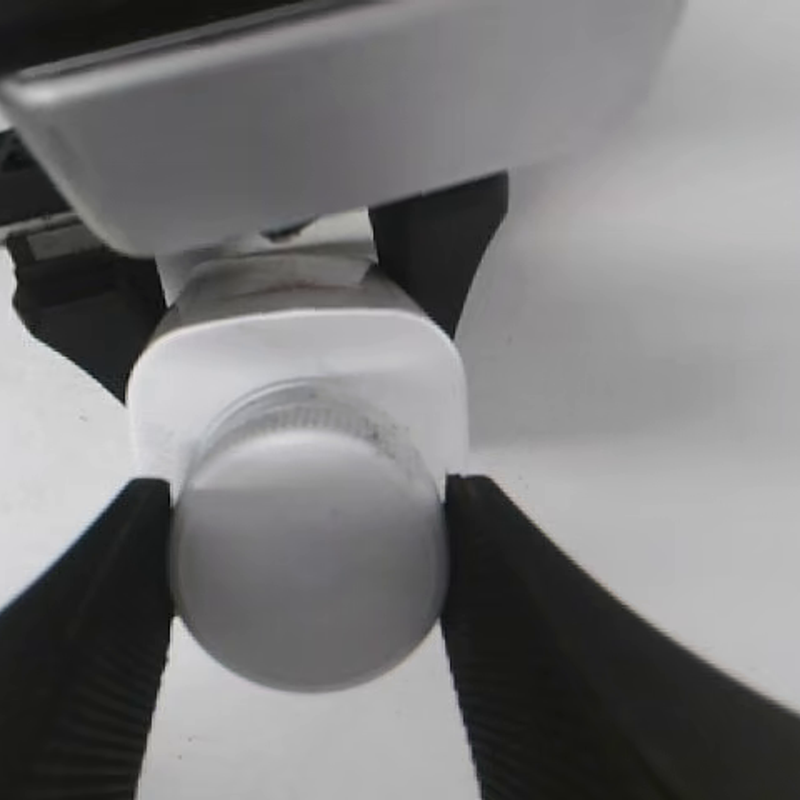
The straight-line distance between the gripper tips and the round white cap at (307, 559) is 0.6 in.
